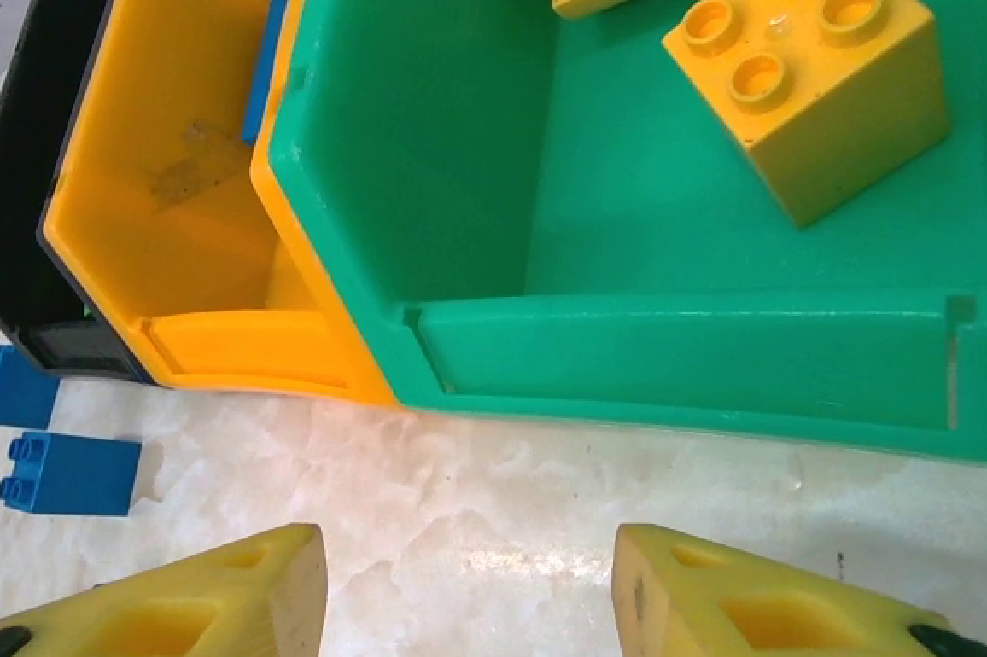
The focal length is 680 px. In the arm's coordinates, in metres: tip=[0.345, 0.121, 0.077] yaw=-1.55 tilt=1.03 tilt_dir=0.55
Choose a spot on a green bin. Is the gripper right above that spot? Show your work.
Green bin: pixel (432, 110)
Where the gripper would land: (673, 561)
Offset right in the image: about -0.020 m
Offset up in the image: about 0.093 m
Image right, in the arm's axes = (cos(yaw), sin(yaw)) = (cos(-1.55), sin(-1.55)) = (0.021, -1.000)
Image up, in the arm's axes = (-sin(yaw), cos(yaw)) = (1.000, 0.021)
Move = offset right * image right + offset up * image up = -0.020 * (0.021, -1.000) + 0.093 * (1.000, 0.021) = (0.093, 0.022) m
New position = tip + move = (0.345, 0.121) + (0.093, 0.022) = (0.438, 0.143) m
Length of the move = sqrt(0.093^2 + 0.022^2) = 0.096 m
Lined up (within 0.02 m)? 0.096 >= 0.02, so no
